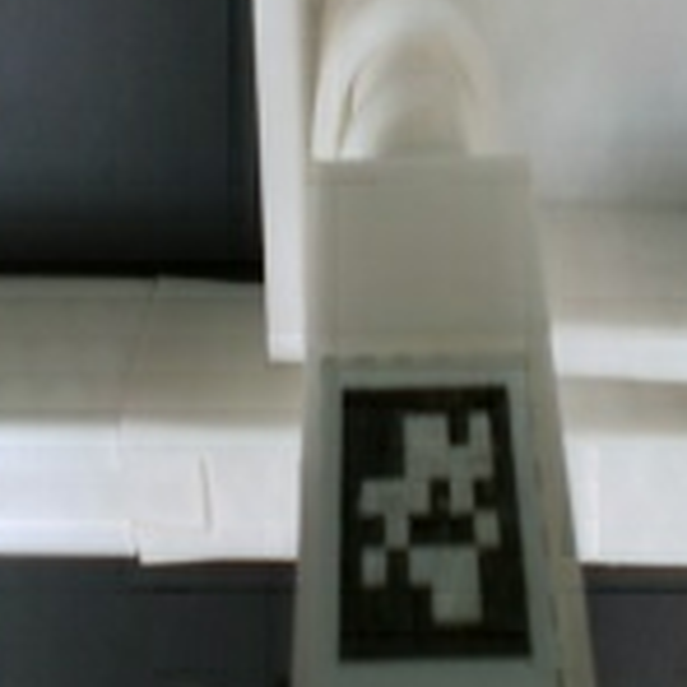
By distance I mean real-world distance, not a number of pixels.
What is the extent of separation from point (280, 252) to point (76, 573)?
0.105 meters

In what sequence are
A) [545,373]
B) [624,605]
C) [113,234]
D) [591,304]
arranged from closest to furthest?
[545,373] < [591,304] < [113,234] < [624,605]

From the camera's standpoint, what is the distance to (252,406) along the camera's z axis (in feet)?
0.481

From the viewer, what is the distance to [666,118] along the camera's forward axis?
5.81 inches

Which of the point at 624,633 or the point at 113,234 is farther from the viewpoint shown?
the point at 624,633

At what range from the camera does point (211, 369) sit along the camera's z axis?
0.152 m

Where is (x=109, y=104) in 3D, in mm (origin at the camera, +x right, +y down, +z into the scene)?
(-49, -28, 156)

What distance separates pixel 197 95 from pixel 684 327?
0.100 m

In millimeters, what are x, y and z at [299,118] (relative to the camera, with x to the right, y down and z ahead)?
(-7, -19, 113)

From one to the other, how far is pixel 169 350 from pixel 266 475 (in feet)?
0.087

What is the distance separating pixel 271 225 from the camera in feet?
0.418

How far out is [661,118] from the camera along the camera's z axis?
14.8cm

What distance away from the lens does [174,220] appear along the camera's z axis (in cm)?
16.5

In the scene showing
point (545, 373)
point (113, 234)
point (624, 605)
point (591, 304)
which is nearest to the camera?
point (545, 373)

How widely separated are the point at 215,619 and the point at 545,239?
112mm

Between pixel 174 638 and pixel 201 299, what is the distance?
73 mm

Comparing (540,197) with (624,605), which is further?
(624,605)

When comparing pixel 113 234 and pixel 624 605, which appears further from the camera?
pixel 624 605

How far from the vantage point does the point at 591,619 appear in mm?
201

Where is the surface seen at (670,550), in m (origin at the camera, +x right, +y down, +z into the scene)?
(0.068, 0.024, 0.150)

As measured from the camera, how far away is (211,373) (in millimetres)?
151

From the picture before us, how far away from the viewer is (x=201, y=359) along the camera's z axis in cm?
15.4

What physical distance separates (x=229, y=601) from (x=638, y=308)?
119 millimetres
